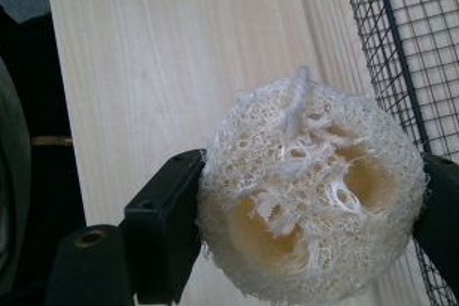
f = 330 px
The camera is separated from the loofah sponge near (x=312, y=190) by 7.3 centimeters.
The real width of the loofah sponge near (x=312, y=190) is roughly 5.4 centimeters.
